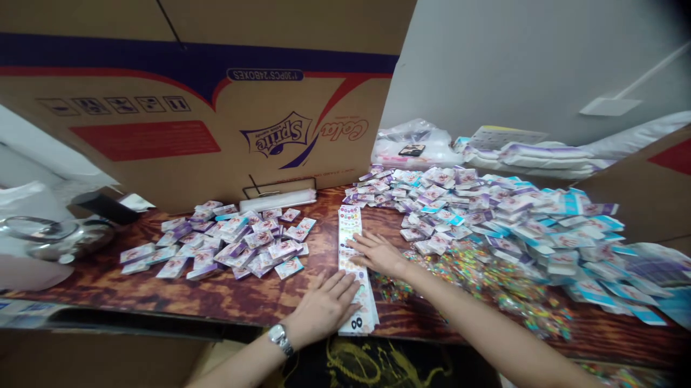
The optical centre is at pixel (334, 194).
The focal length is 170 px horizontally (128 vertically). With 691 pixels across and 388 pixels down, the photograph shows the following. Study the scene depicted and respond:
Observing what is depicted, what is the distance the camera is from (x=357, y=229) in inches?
18.21

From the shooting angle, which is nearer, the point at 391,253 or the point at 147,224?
the point at 391,253

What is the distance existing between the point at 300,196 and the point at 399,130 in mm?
638

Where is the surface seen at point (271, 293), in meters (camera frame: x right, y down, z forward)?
(-0.140, 0.294, 0.378)

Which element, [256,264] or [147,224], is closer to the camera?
[256,264]

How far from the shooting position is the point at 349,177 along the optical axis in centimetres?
65.9

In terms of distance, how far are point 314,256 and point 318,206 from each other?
222 millimetres

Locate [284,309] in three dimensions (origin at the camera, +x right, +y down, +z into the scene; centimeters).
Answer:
(-10.2, 31.9, 35.2)

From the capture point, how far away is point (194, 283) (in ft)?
1.296

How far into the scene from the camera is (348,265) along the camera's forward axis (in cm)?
38.4

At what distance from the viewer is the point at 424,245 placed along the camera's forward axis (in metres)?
0.459

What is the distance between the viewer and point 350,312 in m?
0.299

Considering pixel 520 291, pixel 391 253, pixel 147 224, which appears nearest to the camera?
pixel 391 253

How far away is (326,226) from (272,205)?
20.4 cm

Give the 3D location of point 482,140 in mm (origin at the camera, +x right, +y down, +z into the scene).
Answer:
(562, -273, 638)

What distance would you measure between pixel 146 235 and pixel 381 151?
0.859 metres

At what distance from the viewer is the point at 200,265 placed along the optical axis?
41.1cm

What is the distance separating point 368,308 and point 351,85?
62.6cm

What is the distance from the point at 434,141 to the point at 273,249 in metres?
0.813

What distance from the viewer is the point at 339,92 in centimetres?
39.6

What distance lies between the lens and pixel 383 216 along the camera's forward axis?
1.881 feet

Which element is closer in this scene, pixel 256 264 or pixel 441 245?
pixel 256 264

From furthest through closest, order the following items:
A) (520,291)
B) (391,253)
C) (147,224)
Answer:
(147,224), (520,291), (391,253)
